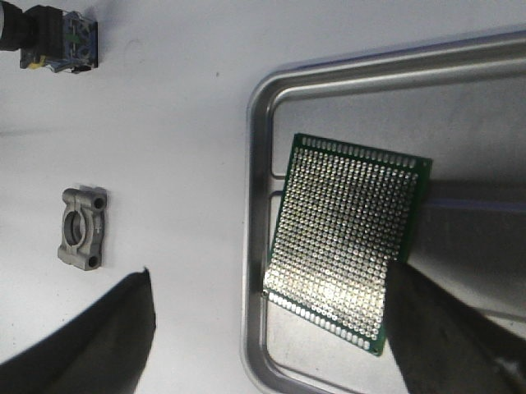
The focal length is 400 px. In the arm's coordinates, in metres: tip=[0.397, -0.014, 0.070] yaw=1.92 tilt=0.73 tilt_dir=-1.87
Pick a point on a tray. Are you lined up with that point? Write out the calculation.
Tray: at (446, 103)
Going straight down, the gripper lands at: (358, 269)
Error right in the image ≈ 0.037 m
Error up in the image ≈ 0.062 m
Image right, in the arm's axes = (cos(yaw), sin(yaw)) = (cos(1.92), sin(1.92)) = (-0.342, 0.940)
Image up, in the arm's axes = (-sin(yaw), cos(yaw)) = (-0.940, -0.342)
Move = error right · image right + error up · image up = 0.037 · (-0.342, 0.940) + 0.062 · (-0.940, -0.342) = (-0.071, 0.014) m
Target = tip + move = (0.397, -0.014) + (-0.071, 0.014) = (0.326, 0.000) m
Distance to move = √((-0.071)² + 0.014²) = 0.072 m
Lined up (within 0.02 m)? 0.072 ≥ 0.02, so no
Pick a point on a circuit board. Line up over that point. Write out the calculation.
Circuit board: at (351, 199)
Going straight down, the gripper lands at: (358, 269)
Error right in the image ≈ -0.001 m
Error up in the image ≈ 0.029 m
Image right, in the arm's axes = (cos(yaw), sin(yaw)) = (cos(1.92), sin(1.92)) = (-0.342, 0.940)
Image up, in the arm's axes = (-sin(yaw), cos(yaw)) = (-0.940, -0.342)
Move = error right · image right + error up · image up = -0.001 · (-0.342, 0.940) + 0.029 · (-0.940, -0.342) = (-0.027, -0.011) m
Target = tip + move = (0.397, -0.014) + (-0.027, -0.011) = (0.370, -0.025) m
Distance to move = √((-0.027)² + (-0.011)²) = 0.029 m
Lined up before the move (within 0.02 m)? 0.029 ≥ 0.02, so no
